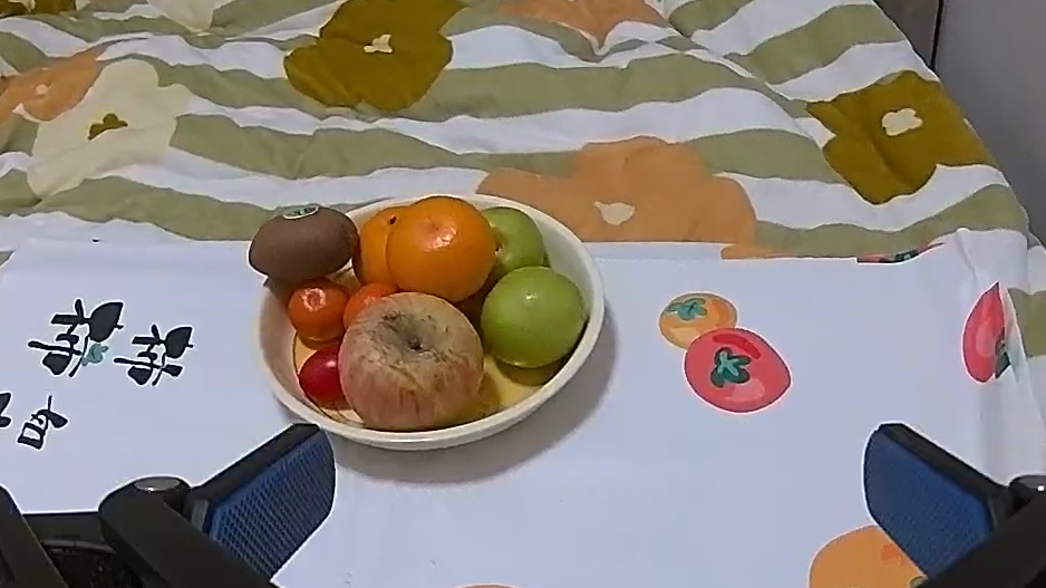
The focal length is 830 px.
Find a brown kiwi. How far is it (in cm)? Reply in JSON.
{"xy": [302, 242], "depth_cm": 45.2}
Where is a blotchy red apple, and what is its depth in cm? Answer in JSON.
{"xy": [410, 362], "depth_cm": 38.5}
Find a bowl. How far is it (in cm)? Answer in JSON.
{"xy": [433, 432], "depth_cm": 38.6}
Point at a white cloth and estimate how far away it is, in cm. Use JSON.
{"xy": [693, 476], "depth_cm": 41.0}
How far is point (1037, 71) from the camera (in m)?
1.131
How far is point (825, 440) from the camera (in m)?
0.425
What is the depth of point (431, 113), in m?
1.015
